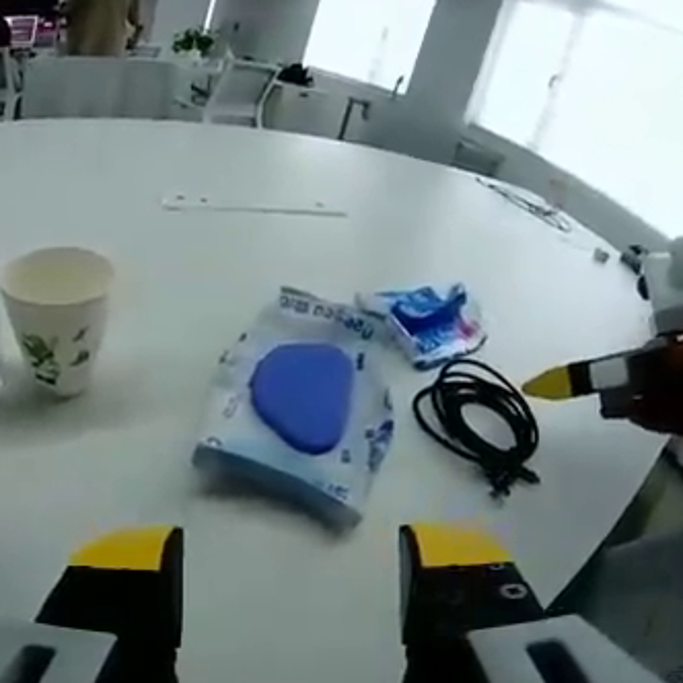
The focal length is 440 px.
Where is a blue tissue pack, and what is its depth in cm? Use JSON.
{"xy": [301, 410], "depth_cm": 29.1}
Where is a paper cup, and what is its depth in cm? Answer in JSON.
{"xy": [54, 286], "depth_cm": 25.0}
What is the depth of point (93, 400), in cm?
26.3
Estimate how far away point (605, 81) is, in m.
1.70
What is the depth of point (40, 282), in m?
0.24
